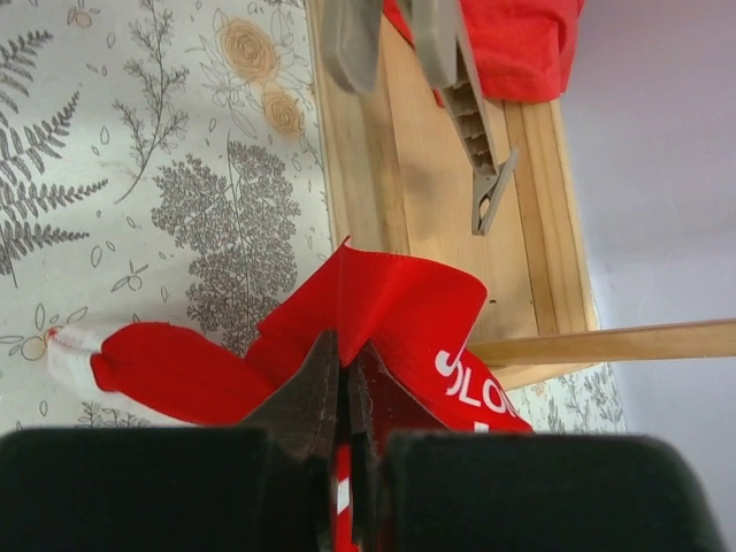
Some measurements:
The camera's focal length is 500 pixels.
Input: Which one is more distant from the lens: the spot at (265, 47) or the spot at (160, 301)?
Output: spot at (265, 47)
Input: Of the two, the spot at (714, 369) and the spot at (408, 323), which is closest to the camera?
Output: spot at (408, 323)
Input: How far is the spot at (32, 39) from where the picture was taken? Answer in meters. Leave out the unit.
Output: 0.220
